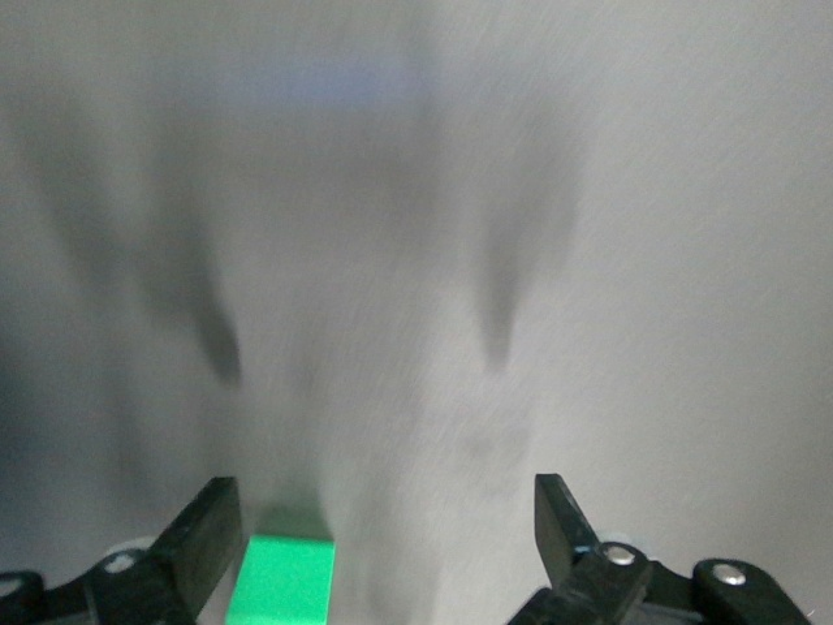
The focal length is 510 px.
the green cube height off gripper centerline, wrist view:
Down 3.6 centimetres.
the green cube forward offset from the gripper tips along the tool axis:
1.8 centimetres.
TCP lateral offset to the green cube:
Left 4.0 centimetres.
